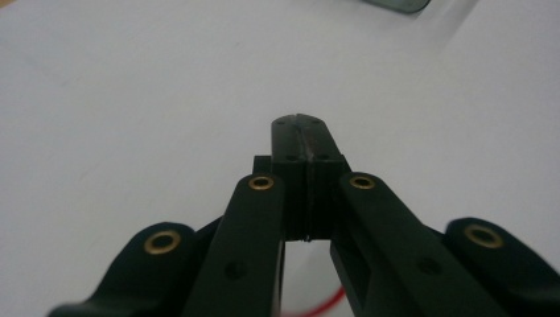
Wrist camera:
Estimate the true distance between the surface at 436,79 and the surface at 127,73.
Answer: 30.0 centimeters
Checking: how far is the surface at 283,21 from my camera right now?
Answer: 33.7 centimeters
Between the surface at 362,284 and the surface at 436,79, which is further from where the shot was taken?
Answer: the surface at 436,79
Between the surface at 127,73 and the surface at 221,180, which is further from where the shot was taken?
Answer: the surface at 127,73
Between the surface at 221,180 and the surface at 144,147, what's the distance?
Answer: 6.6 centimeters
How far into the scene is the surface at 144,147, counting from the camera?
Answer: 21.9 centimeters
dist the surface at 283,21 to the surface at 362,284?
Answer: 33.0 centimeters
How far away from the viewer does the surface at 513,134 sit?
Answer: 24.5 centimeters
